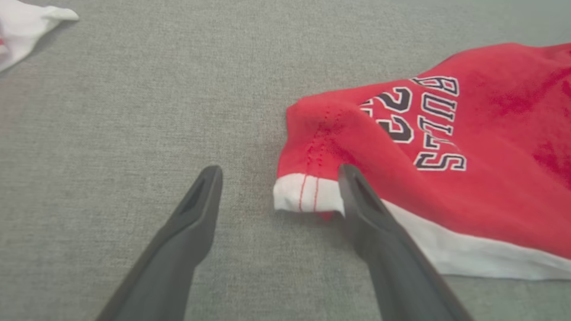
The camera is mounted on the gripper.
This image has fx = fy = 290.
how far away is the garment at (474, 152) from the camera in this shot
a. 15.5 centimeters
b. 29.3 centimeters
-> a
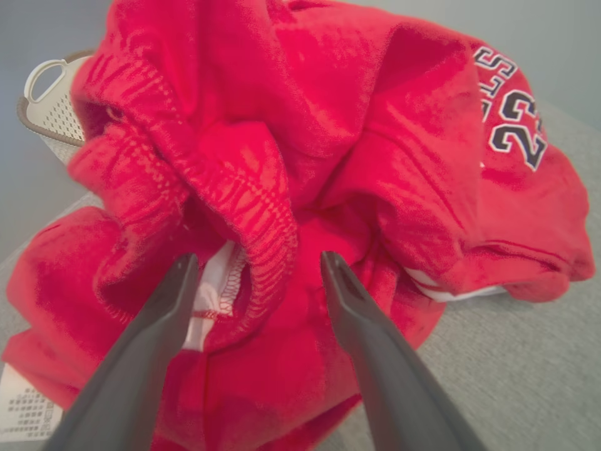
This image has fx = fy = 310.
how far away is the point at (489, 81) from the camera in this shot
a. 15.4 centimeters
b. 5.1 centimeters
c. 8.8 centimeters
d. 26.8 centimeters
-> a
